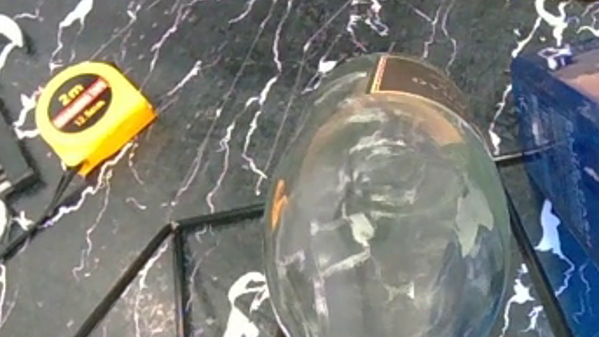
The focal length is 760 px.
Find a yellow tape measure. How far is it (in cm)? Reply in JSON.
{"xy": [93, 112], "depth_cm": 41.9}
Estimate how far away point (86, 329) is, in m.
0.393
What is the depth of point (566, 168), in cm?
25.3
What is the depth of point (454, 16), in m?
0.421
